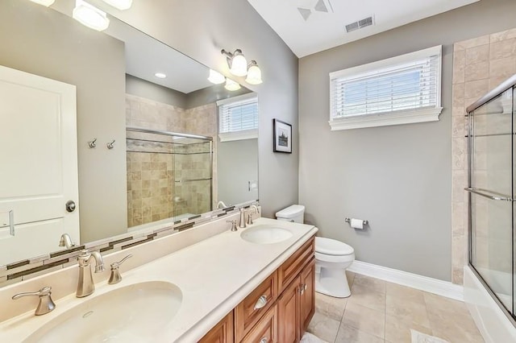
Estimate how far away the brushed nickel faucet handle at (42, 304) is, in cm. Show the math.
Edge pixels: (11, 298), (51, 288)
Physical size: about 13.2 cm
Size in the image = sqrt((51 - 11)^2 + (298 - 288)^2) = 41 px
Focal length: about 210 px
Distance = focal length * physical size / size in the image = 210 * 13.2 / 41 = 67.6 cm
